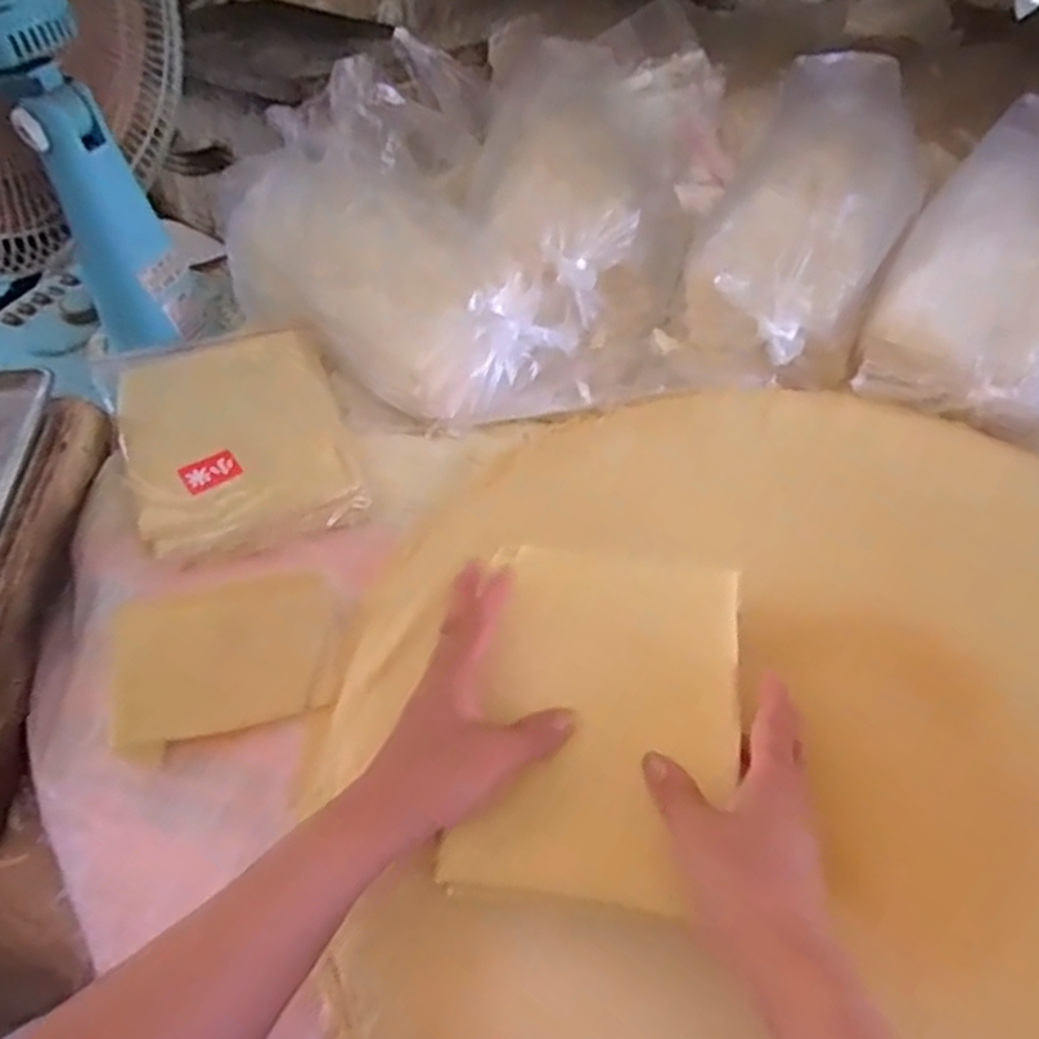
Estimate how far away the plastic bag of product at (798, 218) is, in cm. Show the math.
Edges: (881, 55), (737, 383)
Actual size ≈ 28.8 cm
Apparent size = √((881 − 737)² + (383 − 55)²) = 358 px
Focal length ≈ 860 px
Depth = focal length × actual size / apparent size = 860 × 28.8 / 358 = 69.2 cm
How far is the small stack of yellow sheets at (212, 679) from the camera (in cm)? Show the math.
Edges: (109, 686), (341, 639)
Actual size ≈ 14.8 cm
Apparent size = √((341 − 109)² + (686 − 639)²) = 237 px
Depth = focal length × actual size / apparent size = 860 × 14.8 / 237 = 53.7 cm
